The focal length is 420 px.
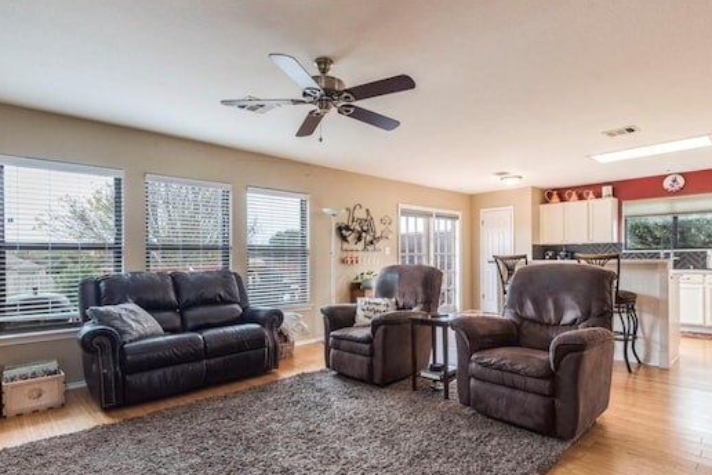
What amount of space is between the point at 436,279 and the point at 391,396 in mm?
1258

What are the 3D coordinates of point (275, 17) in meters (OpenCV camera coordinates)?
(-0.43, -1.18, 2.30)

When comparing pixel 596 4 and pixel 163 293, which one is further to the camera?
pixel 163 293

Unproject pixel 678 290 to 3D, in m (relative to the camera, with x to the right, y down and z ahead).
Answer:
(3.74, 0.62, 4.56)

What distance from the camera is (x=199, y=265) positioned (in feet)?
15.7

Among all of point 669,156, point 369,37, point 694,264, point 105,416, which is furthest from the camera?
point 694,264

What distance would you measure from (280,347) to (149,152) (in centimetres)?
246

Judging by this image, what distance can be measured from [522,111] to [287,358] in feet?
11.6

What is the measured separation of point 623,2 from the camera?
204 cm

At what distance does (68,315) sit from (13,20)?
2.54 meters

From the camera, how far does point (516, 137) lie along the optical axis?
4404 millimetres

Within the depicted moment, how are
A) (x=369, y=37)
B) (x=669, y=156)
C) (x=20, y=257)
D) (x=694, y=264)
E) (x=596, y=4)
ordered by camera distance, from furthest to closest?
(x=694, y=264) > (x=669, y=156) > (x=20, y=257) > (x=369, y=37) > (x=596, y=4)

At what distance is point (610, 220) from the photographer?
6.77 meters

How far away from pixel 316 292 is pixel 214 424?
9.64 feet

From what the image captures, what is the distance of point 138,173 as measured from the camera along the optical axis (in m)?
4.38

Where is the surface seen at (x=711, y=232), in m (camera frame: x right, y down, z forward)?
(5.38, -0.07, 5.93)

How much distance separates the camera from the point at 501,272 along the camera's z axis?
16.0 ft

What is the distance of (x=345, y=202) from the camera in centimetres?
619

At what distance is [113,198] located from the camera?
4270 millimetres

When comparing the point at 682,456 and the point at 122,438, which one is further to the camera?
the point at 122,438

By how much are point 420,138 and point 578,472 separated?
335 centimetres

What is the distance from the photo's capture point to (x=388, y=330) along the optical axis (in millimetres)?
3576

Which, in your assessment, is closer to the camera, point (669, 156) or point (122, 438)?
point (122, 438)
